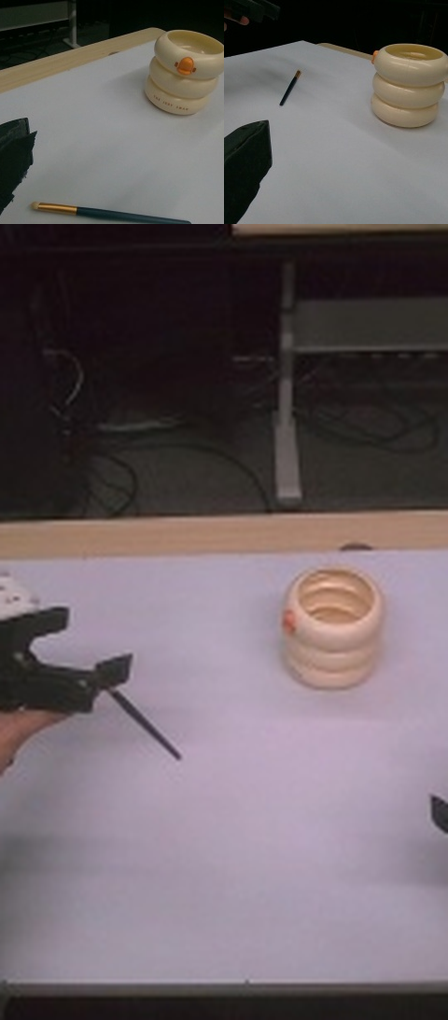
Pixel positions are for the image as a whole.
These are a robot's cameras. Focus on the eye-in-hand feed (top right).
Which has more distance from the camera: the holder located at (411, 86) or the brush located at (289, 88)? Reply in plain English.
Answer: Comparing how far the brush located at (289, 88) and the holder located at (411, 86) are from the camera, the farther is the brush.
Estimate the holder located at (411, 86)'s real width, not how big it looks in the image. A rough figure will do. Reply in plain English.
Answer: The width across the holder located at (411, 86) works out to 10 centimeters.
